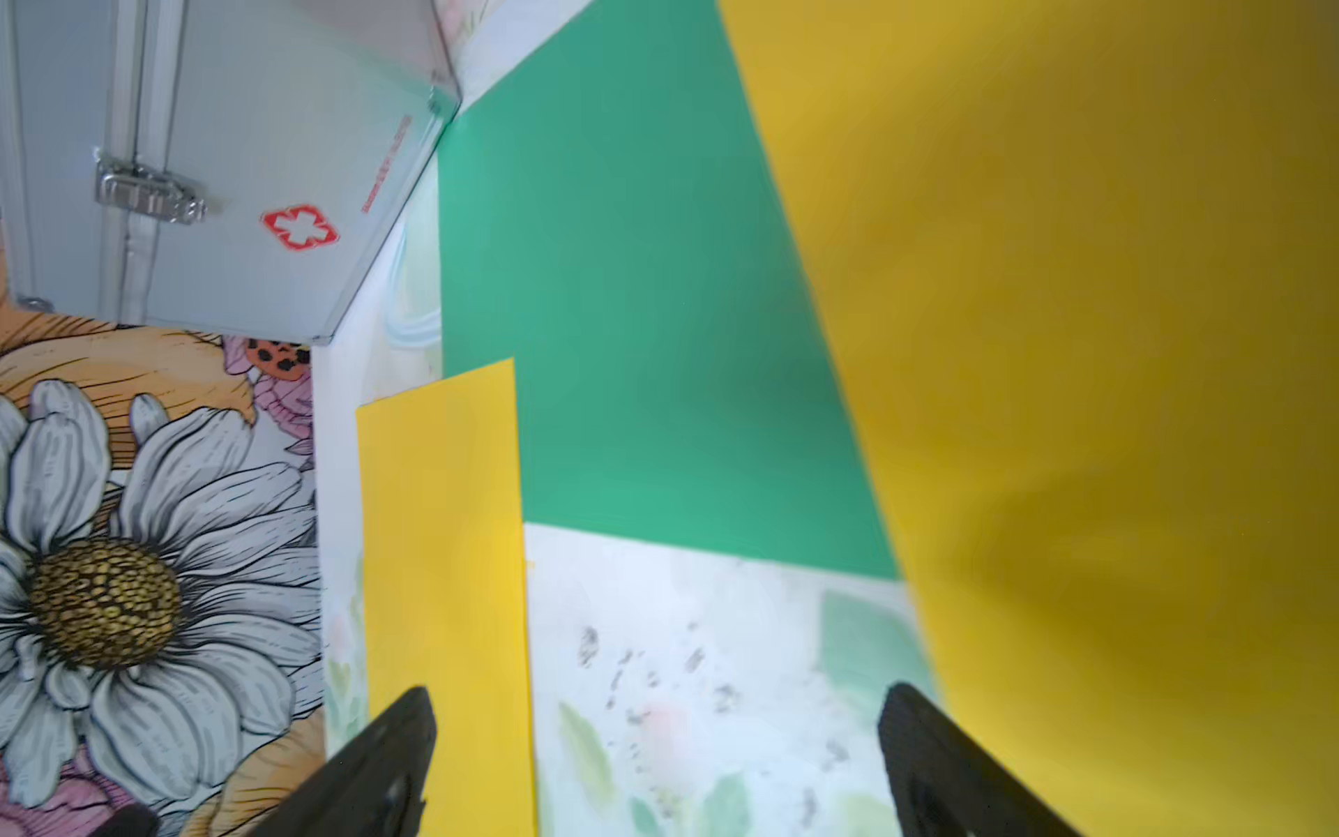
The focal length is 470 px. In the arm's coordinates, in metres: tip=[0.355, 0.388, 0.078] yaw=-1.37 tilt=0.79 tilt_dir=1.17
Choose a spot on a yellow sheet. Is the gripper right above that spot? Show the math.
Yellow sheet: pixel (443, 550)
Where the gripper would land: (796, 605)
Error right in the image ≈ -0.217 m
Error up in the image ≈ -0.022 m, ignoring height (the point only appears above the landing spot because of the viewpoint)
Image right, in the arm's axes = (cos(yaw), sin(yaw)) = (cos(-1.37), sin(-1.37)) = (0.199, -0.980)
Image up, in the arm's axes = (-sin(yaw), cos(yaw)) = (0.980, 0.199)
Move = error right × image right + error up × image up = -0.217 × (0.199, -0.980) + (-0.022) × (0.980, 0.199) = (-0.065, 0.208) m
Goal = tip + move = (0.355, 0.388) + (-0.065, 0.208) = (0.290, 0.596) m
Distance to move = √((-0.065)² + 0.208²) = 0.218 m
Lined up (within 0.02 m)? 0.218 ≥ 0.02, so no
